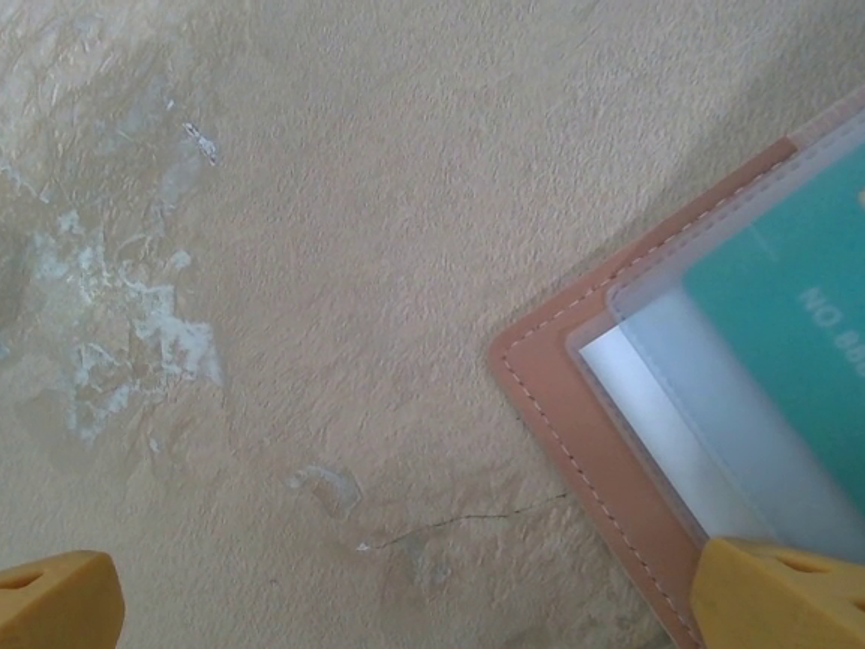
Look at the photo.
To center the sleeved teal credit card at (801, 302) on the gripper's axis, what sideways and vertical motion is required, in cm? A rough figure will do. right 6 / up 4
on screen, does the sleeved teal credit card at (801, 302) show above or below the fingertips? above
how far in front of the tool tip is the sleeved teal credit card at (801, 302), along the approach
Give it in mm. 11
